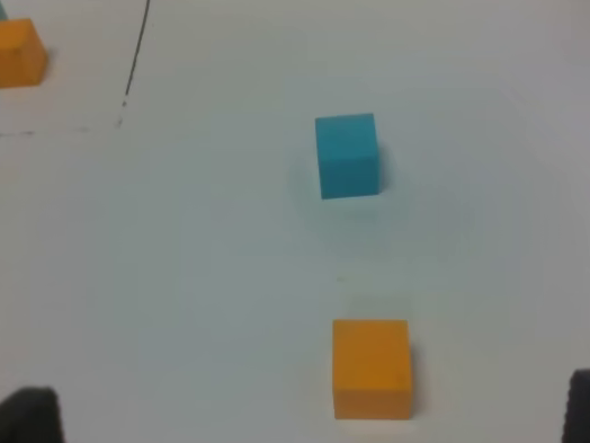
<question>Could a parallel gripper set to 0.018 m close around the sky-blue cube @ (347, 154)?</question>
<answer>no</answer>
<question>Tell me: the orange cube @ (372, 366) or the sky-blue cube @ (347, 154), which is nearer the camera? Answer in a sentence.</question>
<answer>The orange cube @ (372, 366) and the sky-blue cube @ (347, 154) differ in depth, and the closer of them is the orange cube.</answer>
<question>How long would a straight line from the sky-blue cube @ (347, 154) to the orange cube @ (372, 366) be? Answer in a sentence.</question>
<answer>The straight-line distance between the sky-blue cube @ (347, 154) and the orange cube @ (372, 366) is 0.153 m.</answer>
